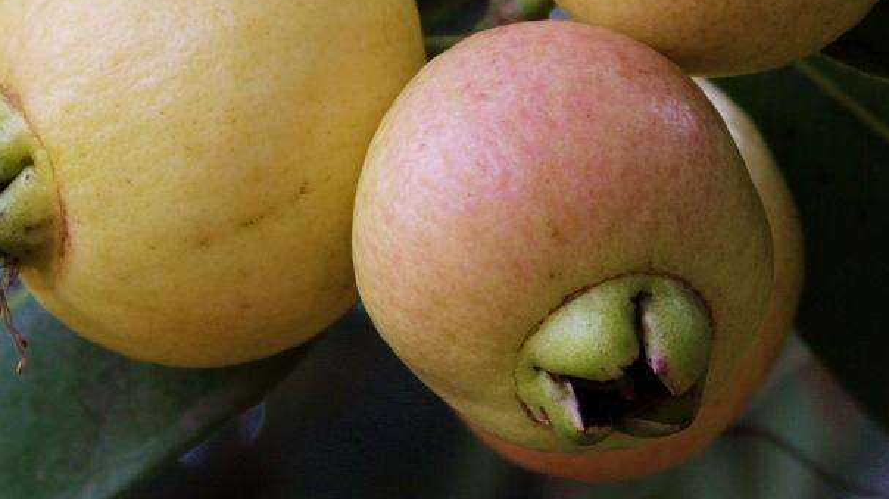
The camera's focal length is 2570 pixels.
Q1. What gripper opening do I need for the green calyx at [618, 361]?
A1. Approximately 0.6 inches

